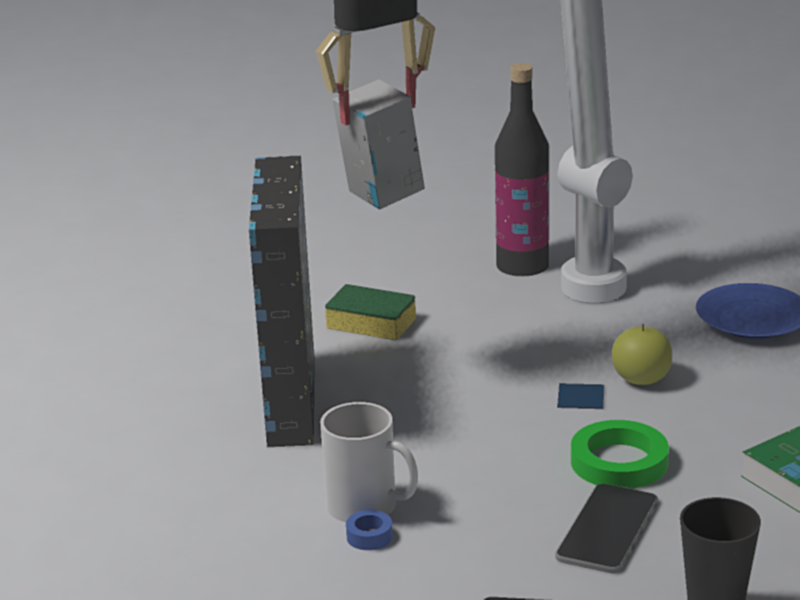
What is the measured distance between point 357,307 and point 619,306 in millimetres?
361

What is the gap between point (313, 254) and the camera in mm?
2692

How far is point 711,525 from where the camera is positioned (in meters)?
1.905

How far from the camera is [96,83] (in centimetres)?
335.6

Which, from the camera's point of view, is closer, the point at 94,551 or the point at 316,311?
the point at 94,551

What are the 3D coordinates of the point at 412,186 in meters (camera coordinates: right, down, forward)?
(0.015, -0.137, 2.218)

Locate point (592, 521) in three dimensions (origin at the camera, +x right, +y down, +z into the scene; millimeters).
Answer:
(215, 247, 2046)

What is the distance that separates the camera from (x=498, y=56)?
340.3 centimetres

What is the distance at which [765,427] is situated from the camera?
7.292 ft

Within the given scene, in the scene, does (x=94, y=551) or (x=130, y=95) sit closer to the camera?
(x=94, y=551)

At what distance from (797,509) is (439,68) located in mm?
1501

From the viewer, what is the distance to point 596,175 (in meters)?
2.432

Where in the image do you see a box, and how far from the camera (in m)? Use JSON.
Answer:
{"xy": [282, 300], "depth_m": 2.131}

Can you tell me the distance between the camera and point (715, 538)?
191.1 centimetres

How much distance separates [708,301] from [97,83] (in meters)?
1.365

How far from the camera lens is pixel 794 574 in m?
1.959

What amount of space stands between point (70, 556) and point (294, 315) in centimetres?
37.5

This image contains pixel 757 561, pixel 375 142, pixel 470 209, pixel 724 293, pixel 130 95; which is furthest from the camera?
pixel 130 95
